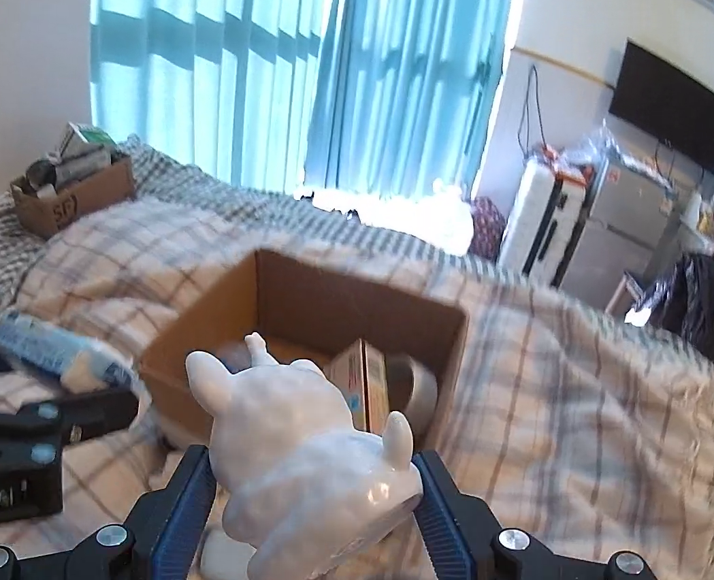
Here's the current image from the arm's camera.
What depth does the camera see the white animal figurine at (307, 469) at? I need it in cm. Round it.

9

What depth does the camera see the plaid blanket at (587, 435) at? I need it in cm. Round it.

35

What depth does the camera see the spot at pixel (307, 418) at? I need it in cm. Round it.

10

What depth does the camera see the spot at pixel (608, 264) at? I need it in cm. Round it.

175

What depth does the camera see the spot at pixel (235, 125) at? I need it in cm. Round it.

155

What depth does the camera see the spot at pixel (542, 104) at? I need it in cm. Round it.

187

